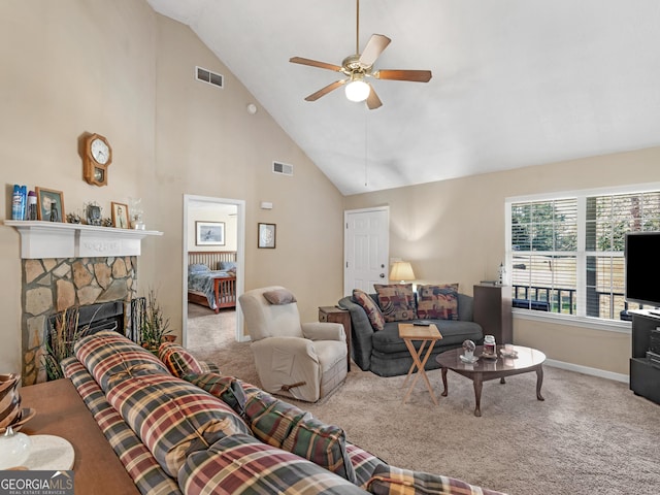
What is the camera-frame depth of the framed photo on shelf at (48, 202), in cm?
273.6
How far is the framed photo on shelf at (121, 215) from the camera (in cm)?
360.1
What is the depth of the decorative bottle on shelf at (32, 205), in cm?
254.9
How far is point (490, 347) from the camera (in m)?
3.227
